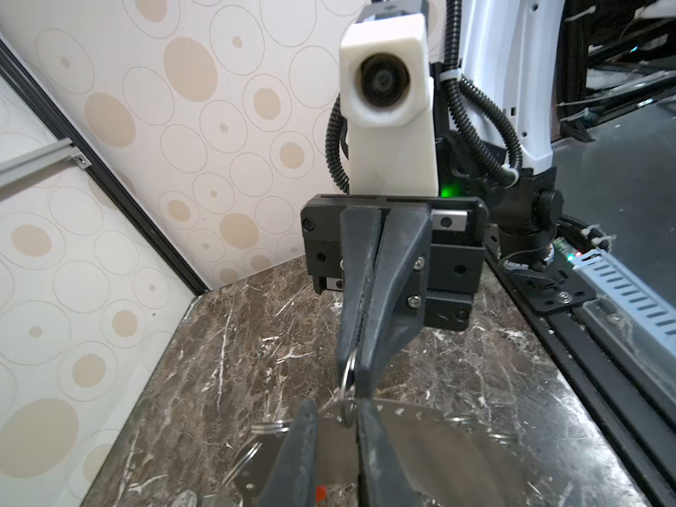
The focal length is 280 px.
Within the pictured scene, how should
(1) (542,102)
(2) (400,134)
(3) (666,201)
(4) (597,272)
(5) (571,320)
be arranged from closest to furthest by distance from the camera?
(2) (400,134) → (1) (542,102) → (5) (571,320) → (4) (597,272) → (3) (666,201)

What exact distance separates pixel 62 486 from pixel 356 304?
0.67 metres

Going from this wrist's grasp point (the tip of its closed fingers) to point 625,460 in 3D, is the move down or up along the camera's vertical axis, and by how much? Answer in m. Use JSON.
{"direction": "down", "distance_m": 0.117}

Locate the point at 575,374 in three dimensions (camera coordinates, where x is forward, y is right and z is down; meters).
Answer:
(0.305, 0.253, 0.121)

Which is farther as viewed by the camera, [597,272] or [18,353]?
[18,353]

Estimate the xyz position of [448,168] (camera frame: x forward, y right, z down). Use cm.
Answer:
(24.2, 9.3, -6.7)

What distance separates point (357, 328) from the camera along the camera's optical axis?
4.08 inches

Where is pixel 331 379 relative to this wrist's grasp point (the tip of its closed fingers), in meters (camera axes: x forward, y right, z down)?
(0.327, -0.008, 0.124)

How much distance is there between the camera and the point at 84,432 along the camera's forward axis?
19.92 inches

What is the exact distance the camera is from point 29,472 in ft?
1.40

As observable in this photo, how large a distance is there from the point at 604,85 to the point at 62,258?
125.2cm

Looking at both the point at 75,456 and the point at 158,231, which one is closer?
the point at 75,456

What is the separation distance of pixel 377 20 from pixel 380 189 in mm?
75

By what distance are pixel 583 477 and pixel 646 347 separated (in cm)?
14.7

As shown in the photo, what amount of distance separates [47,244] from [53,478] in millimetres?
381

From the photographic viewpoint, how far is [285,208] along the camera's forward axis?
2.417 ft

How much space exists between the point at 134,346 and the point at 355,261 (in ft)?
2.37

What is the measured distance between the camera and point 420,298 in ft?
0.48

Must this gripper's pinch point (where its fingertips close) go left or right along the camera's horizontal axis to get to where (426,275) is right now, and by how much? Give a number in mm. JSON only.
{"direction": "right", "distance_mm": 47}

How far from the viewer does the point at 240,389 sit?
1.567 feet

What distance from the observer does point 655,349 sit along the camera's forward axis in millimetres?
290

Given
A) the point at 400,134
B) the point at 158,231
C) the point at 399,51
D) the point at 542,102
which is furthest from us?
the point at 158,231

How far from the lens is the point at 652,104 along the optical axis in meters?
0.58

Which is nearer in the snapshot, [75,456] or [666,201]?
[666,201]

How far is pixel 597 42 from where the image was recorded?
2.914 feet

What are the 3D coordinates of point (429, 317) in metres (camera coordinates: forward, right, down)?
(0.164, 0.052, 0.035)

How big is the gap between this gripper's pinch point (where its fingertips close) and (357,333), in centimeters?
2.7
